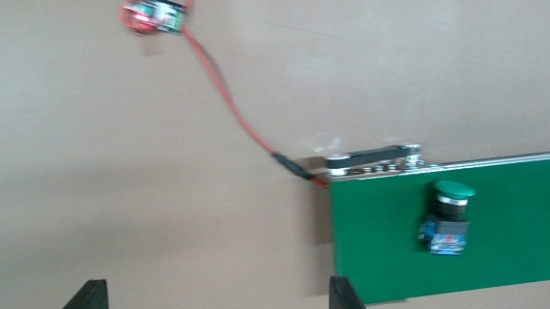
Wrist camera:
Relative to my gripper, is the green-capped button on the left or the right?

right

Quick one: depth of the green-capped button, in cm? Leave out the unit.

41.2

